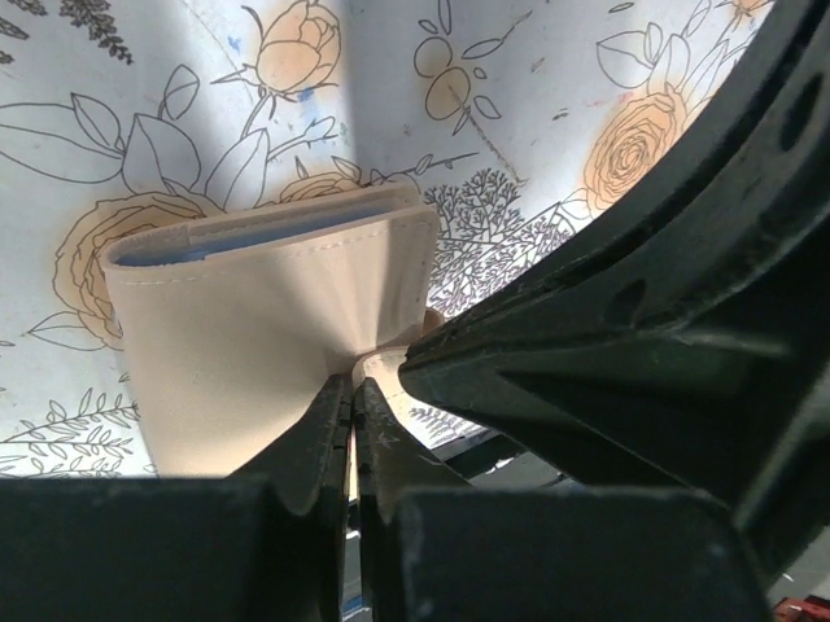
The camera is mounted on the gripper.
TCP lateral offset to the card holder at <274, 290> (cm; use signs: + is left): 1.6
